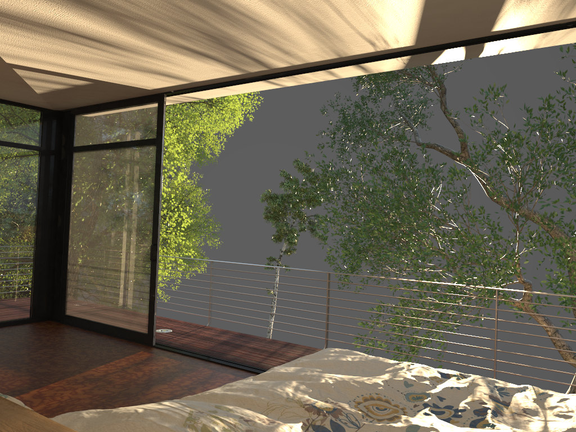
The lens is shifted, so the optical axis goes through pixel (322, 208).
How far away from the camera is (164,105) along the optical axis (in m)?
4.91

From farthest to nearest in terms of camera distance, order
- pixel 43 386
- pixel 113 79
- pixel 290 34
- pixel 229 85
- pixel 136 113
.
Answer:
pixel 136 113, pixel 229 85, pixel 113 79, pixel 43 386, pixel 290 34

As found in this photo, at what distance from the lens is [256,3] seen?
7.52ft

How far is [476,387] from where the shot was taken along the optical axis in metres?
2.05

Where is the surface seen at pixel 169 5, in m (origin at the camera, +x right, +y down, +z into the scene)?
(-0.70, -0.92, 2.27)

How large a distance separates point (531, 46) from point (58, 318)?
5.69 meters

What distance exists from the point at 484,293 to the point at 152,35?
225 inches

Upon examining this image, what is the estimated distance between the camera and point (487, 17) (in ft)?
8.94

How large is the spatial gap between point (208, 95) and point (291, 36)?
2.65 metres

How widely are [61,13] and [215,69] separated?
1593mm

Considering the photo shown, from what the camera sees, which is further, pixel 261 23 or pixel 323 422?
pixel 261 23

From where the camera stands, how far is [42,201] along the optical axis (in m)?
5.78

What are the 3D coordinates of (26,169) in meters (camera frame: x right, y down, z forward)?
(-3.36, -0.45, 5.64)

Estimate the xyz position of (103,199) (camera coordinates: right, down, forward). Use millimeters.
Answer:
(-2386, -93, 5402)

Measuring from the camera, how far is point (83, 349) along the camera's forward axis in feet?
15.2

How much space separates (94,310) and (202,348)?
4.79 feet

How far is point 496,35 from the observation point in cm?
313

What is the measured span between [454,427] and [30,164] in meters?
5.64

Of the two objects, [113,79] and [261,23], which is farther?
[113,79]

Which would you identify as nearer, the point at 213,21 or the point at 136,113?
the point at 213,21

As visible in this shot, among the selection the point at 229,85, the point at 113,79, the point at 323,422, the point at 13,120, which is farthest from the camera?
the point at 13,120

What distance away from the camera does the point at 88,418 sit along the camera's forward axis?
4.61 ft

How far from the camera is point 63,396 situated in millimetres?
3417
